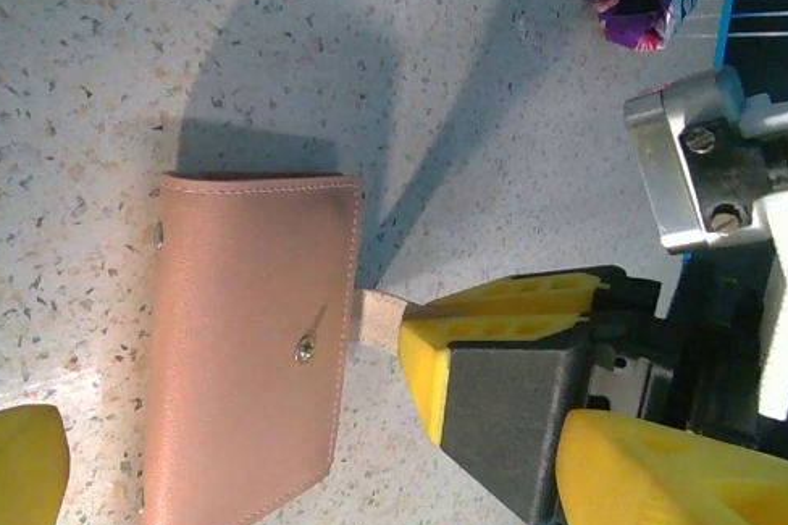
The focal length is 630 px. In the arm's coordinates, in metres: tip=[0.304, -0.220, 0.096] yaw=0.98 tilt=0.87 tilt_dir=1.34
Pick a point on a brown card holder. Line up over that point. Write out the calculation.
Brown card holder: pixel (257, 256)
Going straight down, the gripper lands at: (50, 305)
Error right in the picture ≈ 0.048 m
Error up in the picture ≈ 0.007 m
Picture right, in the arm's axes = (cos(yaw), sin(yaw)) = (cos(0.98), sin(0.98)) = (0.557, 0.830)
Picture up, in the arm's axes = (-sin(yaw), cos(yaw)) = (-0.830, 0.557)
Move = error right × picture right + error up × picture up = 0.048 × (0.557, 0.830) + 0.007 × (-0.830, 0.557) = (0.021, 0.044) m
Goal = tip + move = (0.304, -0.220) + (0.021, 0.044) = (0.325, -0.176) m
Length of the move = √(0.021² + 0.044²) = 0.049 m
Lined up before moving (within 0.02 m)? 0.049 ≥ 0.02, so no
